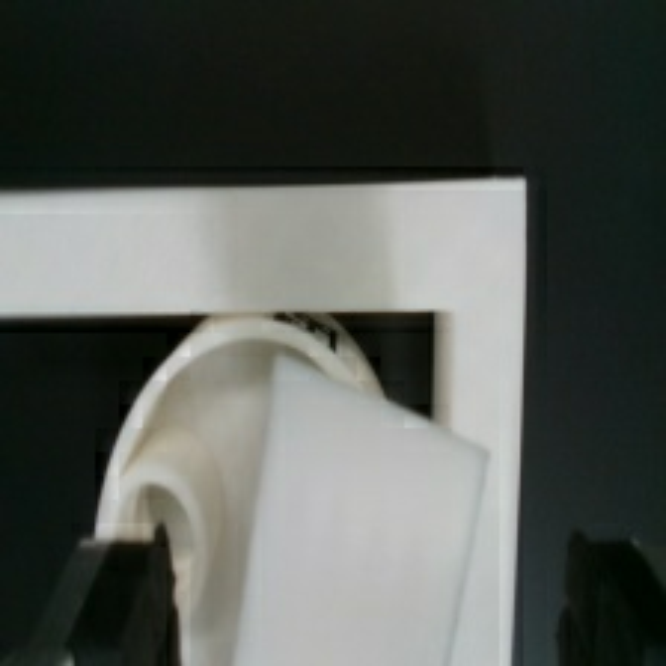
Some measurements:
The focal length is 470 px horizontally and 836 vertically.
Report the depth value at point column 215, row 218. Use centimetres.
About 12.6 centimetres
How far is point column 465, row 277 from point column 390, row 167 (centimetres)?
About 3.8 centimetres
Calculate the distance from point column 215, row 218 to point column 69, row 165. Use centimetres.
About 6.5 centimetres
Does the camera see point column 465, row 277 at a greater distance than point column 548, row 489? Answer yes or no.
No
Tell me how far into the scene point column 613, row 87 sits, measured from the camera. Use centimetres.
About 15.1 centimetres
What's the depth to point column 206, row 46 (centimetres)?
About 15.2 centimetres
